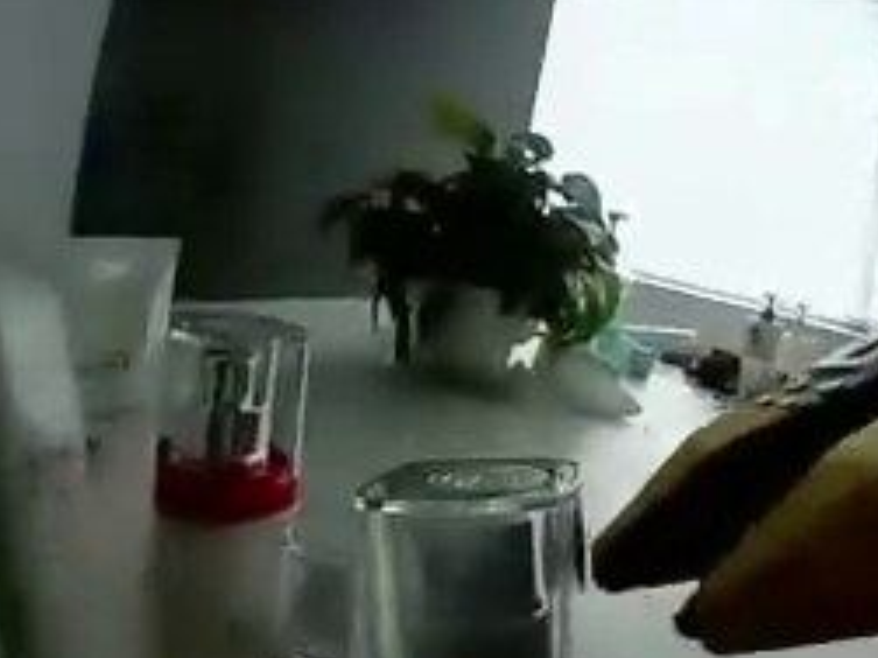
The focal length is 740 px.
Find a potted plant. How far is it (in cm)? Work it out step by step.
Pixel: (487, 253)
Edges: (402, 168), (562, 345)
Size in the image = sqrt((562 - 402)^2 + (345 - 168)^2) = 239 px
Actual size ≈ 29.9 cm
Depth = focal length * actual size / size in the image = 740 * 29.9 / 239 = 92.6 cm
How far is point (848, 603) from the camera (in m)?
0.08
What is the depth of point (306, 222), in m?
2.75
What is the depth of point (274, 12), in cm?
270.1
